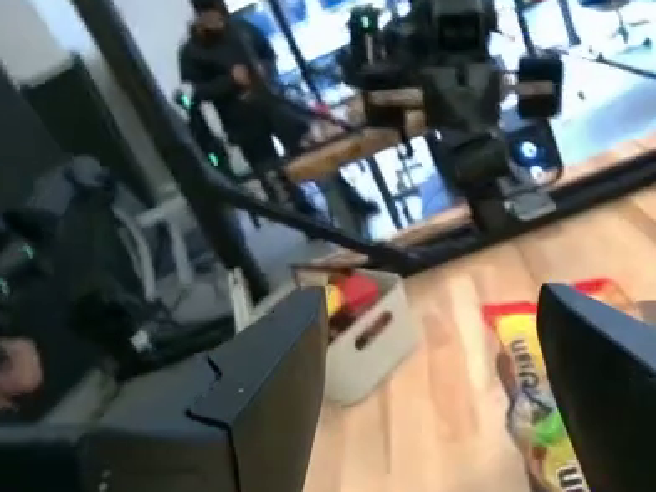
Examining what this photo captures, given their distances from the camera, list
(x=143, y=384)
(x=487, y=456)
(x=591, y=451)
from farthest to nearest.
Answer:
(x=143, y=384)
(x=487, y=456)
(x=591, y=451)

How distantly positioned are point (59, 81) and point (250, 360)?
3591 millimetres

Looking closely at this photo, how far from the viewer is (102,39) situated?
67.9 cm

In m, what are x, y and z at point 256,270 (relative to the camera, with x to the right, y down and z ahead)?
(-0.100, 0.034, 0.815)

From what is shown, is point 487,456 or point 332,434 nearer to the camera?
point 487,456

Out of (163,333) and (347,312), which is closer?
(347,312)

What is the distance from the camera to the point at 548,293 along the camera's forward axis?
0.323ft

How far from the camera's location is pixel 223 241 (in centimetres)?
79.4

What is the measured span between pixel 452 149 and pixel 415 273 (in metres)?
0.181

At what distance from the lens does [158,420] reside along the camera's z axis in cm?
6.1

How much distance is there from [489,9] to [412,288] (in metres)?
0.365

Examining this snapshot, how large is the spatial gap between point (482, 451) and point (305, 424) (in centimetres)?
39.2

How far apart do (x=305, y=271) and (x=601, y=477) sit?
0.654 metres

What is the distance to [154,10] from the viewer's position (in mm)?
3487

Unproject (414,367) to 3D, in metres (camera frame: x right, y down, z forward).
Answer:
(0.092, 0.127, 0.571)

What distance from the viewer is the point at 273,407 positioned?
0.243 ft

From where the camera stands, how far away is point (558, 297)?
0.309ft

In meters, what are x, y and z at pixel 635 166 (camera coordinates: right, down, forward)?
(0.414, -0.107, 0.686)

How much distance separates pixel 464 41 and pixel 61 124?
329.4 centimetres

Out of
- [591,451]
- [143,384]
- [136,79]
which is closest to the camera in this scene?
[591,451]

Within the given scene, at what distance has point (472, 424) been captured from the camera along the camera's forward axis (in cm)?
46.4

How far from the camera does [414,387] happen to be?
21.33 inches
